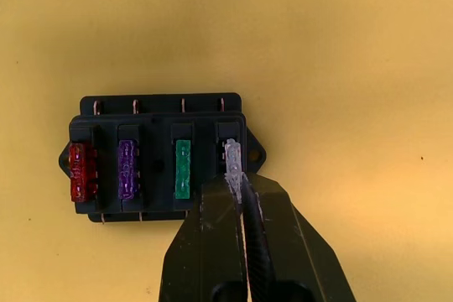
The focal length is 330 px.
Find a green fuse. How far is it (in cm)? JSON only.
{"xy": [183, 145], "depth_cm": 11.2}
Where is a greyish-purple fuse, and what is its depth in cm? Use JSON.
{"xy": [127, 146], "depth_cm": 11.4}
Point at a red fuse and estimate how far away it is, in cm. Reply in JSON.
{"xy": [82, 154], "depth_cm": 11.3}
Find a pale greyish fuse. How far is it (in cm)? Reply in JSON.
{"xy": [233, 150], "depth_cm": 10.8}
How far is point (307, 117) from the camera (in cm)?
13.4
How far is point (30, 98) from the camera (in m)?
0.138
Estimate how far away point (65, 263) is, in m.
0.139
